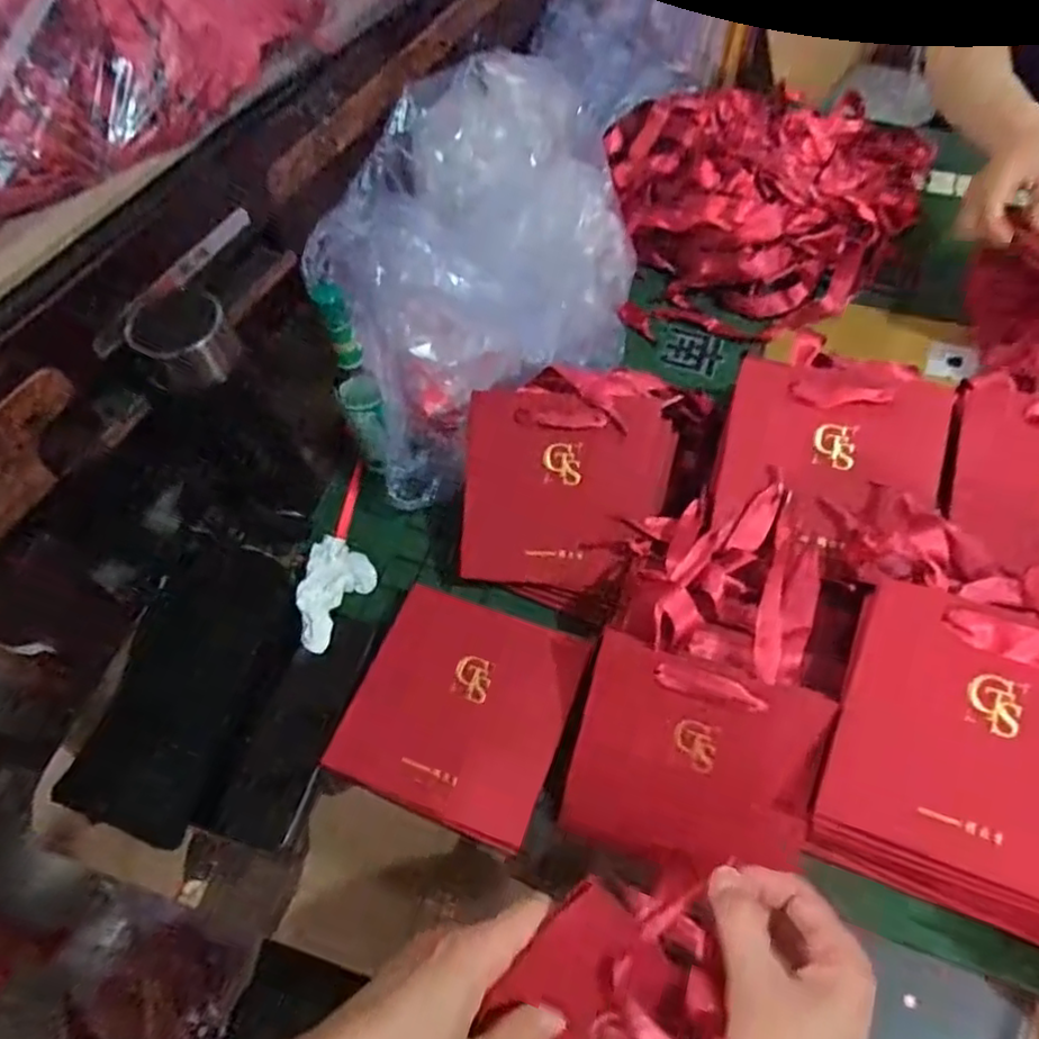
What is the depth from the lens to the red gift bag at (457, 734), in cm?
48.0
